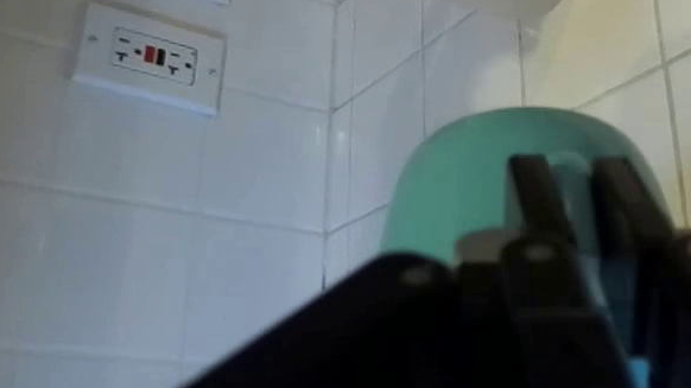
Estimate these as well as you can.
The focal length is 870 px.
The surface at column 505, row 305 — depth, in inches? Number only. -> 4.6
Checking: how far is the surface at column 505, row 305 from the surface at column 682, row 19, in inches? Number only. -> 14.0
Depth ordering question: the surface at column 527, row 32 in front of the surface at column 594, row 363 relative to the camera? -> No
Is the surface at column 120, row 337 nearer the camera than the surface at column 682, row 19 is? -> No
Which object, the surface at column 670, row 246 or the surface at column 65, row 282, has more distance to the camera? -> surface at column 65, row 282
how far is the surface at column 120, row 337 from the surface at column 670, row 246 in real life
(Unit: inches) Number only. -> 21.3
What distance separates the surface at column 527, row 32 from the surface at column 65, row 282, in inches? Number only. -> 13.8
